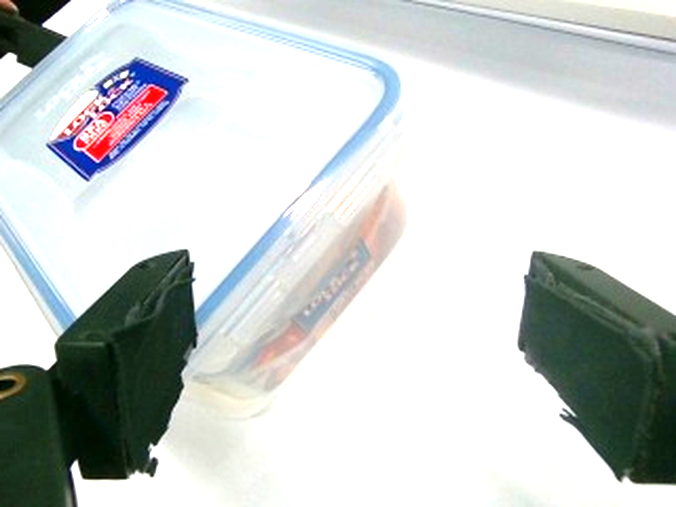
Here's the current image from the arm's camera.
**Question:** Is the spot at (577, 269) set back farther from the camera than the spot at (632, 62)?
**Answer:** No.

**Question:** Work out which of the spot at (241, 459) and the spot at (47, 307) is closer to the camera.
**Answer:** The spot at (47, 307).

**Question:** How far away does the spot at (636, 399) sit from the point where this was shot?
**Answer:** ~6.7 cm.

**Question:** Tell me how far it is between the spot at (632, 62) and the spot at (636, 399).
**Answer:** ~17.8 cm.

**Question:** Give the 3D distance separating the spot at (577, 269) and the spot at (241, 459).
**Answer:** ~13.3 cm.

